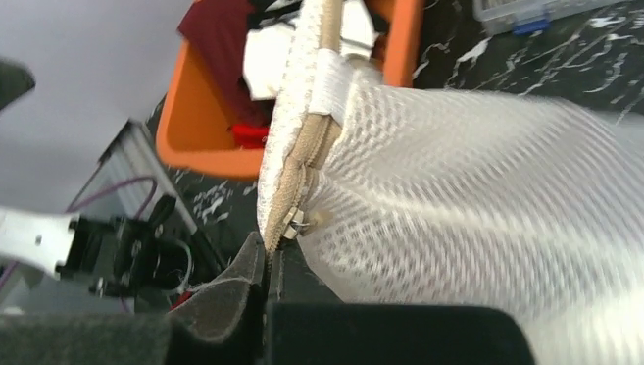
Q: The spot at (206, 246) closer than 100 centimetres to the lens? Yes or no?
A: Yes
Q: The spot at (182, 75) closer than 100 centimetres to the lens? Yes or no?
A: Yes
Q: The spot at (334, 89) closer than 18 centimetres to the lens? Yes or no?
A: Yes
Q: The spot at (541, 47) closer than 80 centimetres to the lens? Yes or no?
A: Yes
